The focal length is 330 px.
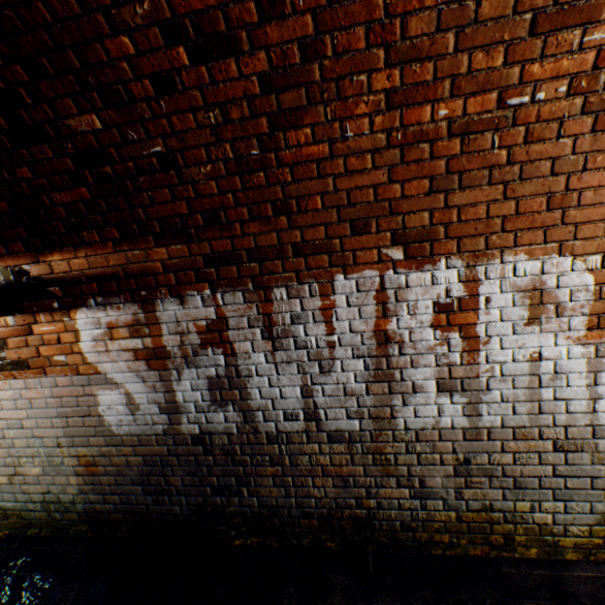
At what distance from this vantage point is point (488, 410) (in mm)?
2229

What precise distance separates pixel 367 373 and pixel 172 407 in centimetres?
154

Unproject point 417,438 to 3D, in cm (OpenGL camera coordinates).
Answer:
(81, -96, -234)

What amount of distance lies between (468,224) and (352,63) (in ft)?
3.54

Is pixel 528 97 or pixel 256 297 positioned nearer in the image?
pixel 528 97

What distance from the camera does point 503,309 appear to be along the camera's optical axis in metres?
2.08

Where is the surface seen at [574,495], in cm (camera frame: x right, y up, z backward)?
(183, -130, -225)

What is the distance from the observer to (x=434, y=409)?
2.28 m

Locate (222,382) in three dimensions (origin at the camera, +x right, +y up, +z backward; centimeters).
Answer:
(-61, -61, -249)

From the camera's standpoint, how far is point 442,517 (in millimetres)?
2428

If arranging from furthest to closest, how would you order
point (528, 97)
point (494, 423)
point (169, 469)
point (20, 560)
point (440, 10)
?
1. point (20, 560)
2. point (169, 469)
3. point (494, 423)
4. point (528, 97)
5. point (440, 10)

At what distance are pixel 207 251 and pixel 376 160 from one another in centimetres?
121

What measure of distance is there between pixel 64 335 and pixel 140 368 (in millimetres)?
676

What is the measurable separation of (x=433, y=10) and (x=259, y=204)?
1235mm

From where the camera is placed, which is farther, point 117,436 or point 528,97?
point 117,436

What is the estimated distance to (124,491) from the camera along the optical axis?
2.84 m

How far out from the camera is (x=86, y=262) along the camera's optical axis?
7.82 feet

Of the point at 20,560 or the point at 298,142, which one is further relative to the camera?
the point at 20,560

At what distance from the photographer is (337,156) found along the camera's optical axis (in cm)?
188

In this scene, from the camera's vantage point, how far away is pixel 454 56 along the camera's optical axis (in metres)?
1.56

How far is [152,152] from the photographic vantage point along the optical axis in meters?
1.95

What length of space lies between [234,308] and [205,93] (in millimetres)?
1291

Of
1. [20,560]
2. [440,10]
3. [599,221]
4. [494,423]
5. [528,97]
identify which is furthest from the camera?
[20,560]
